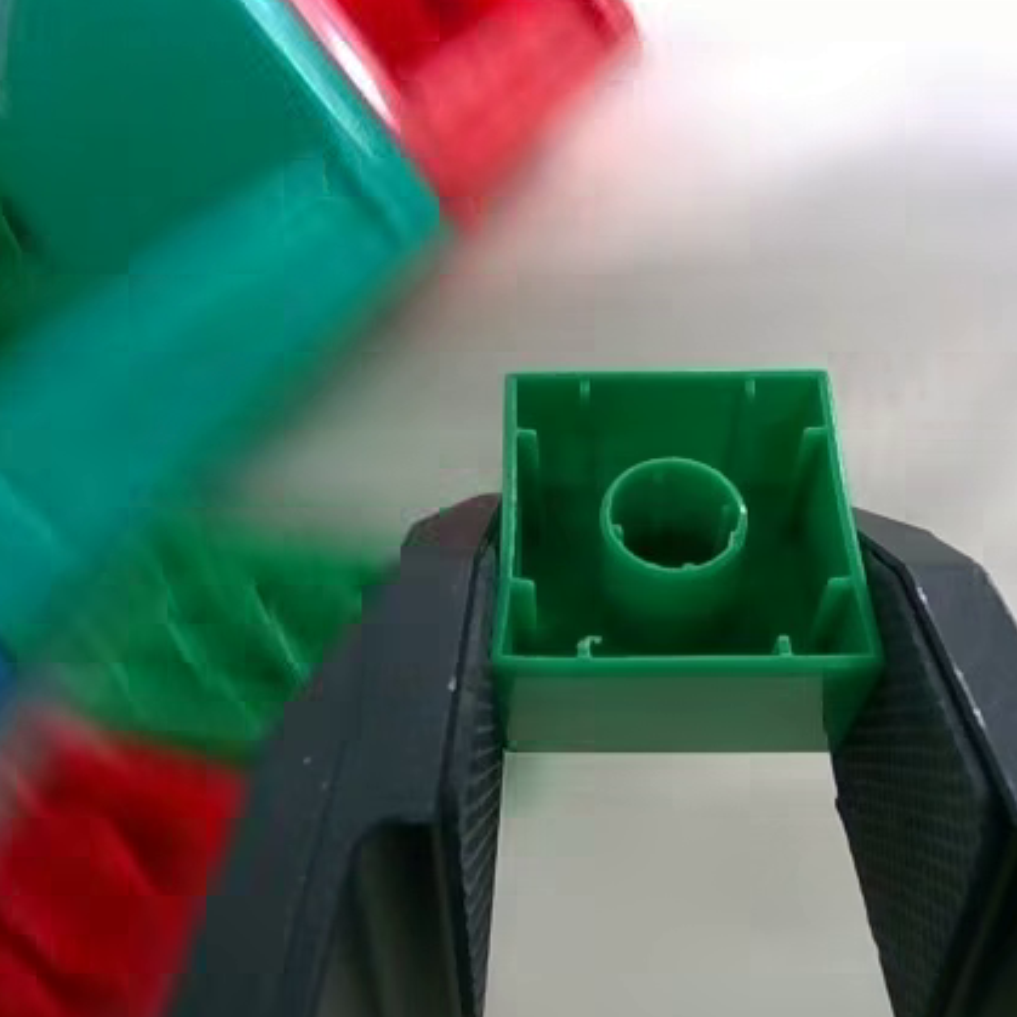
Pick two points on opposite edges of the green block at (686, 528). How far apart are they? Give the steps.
Real span ≈ 3.6 cm
Edges: (686, 372), (686, 751)
Apparent span = 751 - 372 = 379 px
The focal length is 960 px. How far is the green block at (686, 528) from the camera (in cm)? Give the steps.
Depth = focal length × real span / apparent span = 960 × 3.6 / 379 = 9.1 cm
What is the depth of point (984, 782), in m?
0.06
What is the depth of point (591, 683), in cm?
7.7
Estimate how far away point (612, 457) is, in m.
0.10
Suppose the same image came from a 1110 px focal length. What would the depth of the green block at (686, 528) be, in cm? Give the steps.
Depth = focal length × real span / apparent span = 1110 × 3.6 / 379 = 10.5 cm
